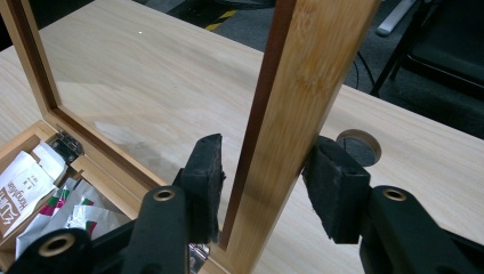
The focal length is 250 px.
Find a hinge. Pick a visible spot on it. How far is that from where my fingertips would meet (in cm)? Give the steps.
Where the fingertips would meet: at (261, 151), depth ~ 11.2 cm
Hinge: at (66, 145), depth ~ 21.2 cm
Forward = object depth - fingertip depth = 21.2 - 11.2 = 10.0 cm
Right of the fingertips ~ -15.9 cm
Down from the fingertips ~ 0.1 cm
Straight-line distance = sqrt(forward**2 + right**2 + down**2) = sqrt(10.0**2 + (-15.9)**2 + 0.1**2) = 18.8 cm
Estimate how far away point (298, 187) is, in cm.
25.9
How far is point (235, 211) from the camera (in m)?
0.122
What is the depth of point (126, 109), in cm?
32.8
